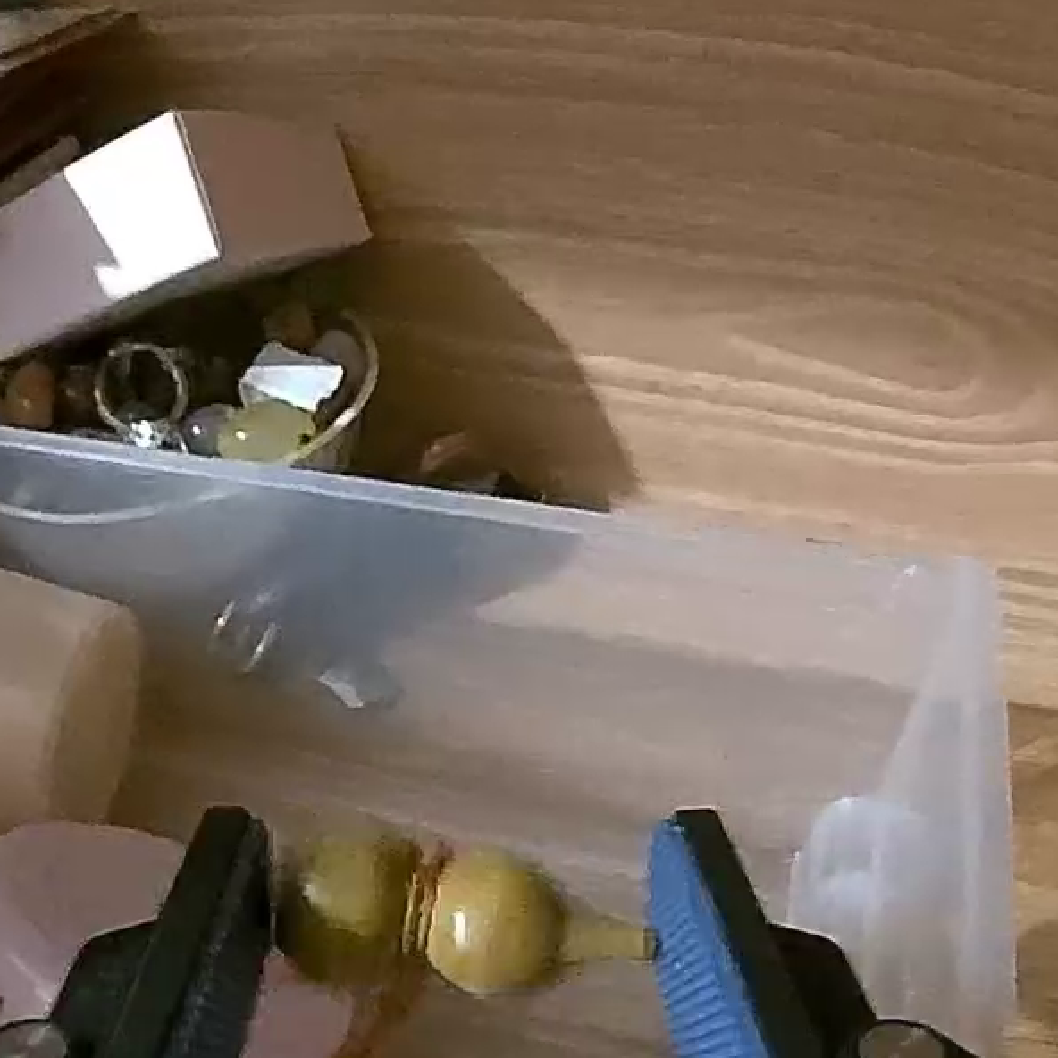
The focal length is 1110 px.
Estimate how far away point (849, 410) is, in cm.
26.8
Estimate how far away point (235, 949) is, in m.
0.095
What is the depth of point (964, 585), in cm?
16.1
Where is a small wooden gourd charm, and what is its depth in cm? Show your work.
Position in the image: (365, 903)
Opposite edges: (461, 987), (473, 848)
Apparent size = sqrt((473 - 461)^2 + (987 - 848)^2) = 140 px
True size ≈ 1.5 cm
Distance from the camera = focal length * true size / apparent size = 1110 * 1.5 / 140 = 11.9 cm
